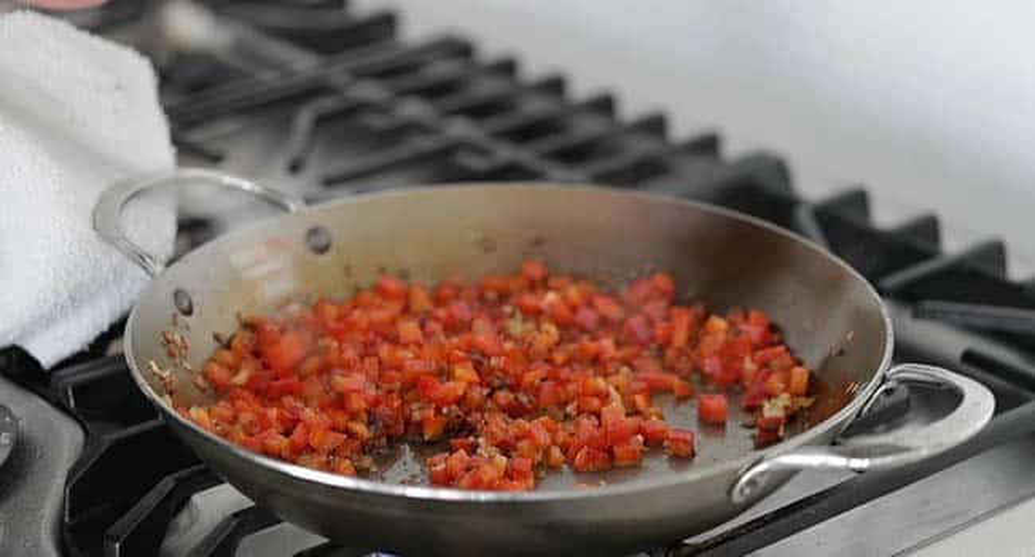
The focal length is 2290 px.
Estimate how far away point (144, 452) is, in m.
0.890
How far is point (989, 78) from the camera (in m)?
1.074
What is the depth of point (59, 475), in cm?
86.5
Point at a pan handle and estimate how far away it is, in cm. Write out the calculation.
Position in the image: (882, 443)
Edge pixels: (730, 494), (991, 392)
Size in pixels = √((991 − 730)² + (494 − 392)²) = 280 px
Actual size ≈ 9.5 cm
Depth = focal length × actual size ÷ size in pixels = 2290 × 9.5 ÷ 280 = 77.7 cm
